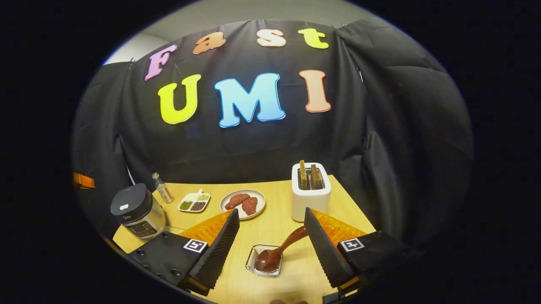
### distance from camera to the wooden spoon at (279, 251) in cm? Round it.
21 cm.

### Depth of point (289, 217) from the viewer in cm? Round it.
45 cm.

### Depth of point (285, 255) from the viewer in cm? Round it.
29 cm.

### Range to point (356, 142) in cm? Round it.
73 cm.

